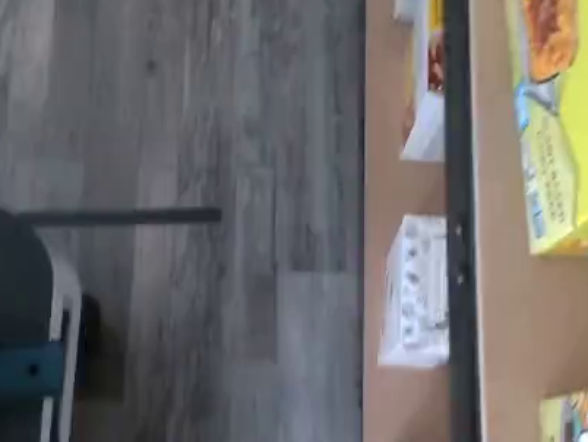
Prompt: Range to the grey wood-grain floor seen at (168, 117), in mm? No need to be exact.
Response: approx. 1119 millimetres

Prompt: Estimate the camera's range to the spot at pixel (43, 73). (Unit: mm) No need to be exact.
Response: approx. 1144 millimetres

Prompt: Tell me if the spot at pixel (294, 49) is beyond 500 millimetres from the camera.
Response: yes

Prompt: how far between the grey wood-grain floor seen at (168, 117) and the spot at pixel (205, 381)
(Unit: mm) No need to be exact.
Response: approx. 330 millimetres

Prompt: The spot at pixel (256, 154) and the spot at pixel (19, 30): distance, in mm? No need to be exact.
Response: approx. 352 millimetres

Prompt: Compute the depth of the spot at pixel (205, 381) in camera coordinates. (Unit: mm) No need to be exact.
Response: approx. 1032 millimetres

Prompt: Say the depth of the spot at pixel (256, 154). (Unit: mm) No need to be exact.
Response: approx. 1099 millimetres

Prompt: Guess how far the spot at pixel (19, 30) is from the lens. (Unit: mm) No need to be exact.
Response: approx. 1163 millimetres

